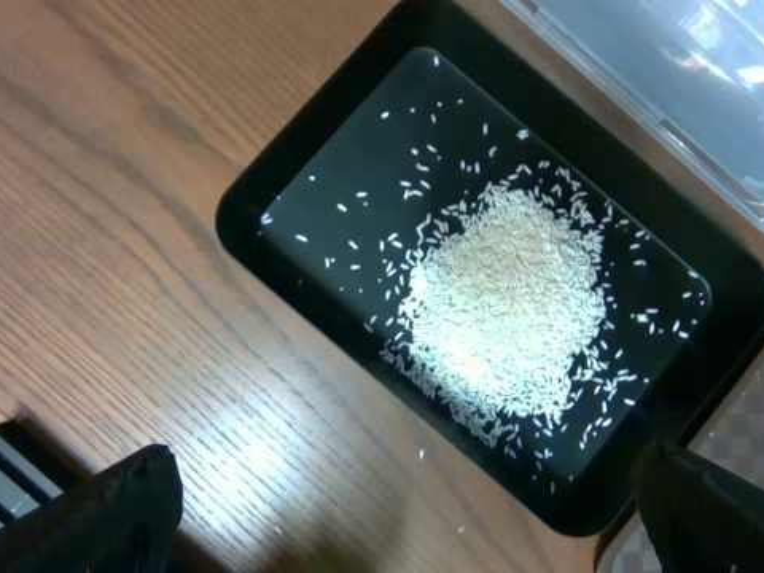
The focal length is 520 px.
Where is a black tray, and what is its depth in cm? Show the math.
Position in the image: (427, 61)
Endpoints: (393, 390), (611, 137)
Span in pixels = sqrt((611 - 393)^2 + (390 - 137)^2) = 334 px
Actual span: about 19.6 cm
Depth = focal length * actual span / span in pixels = 520 * 19.6 / 334 = 30.5 cm
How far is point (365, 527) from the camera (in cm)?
30.4
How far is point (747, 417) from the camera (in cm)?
31.5
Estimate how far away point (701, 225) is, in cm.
30.1
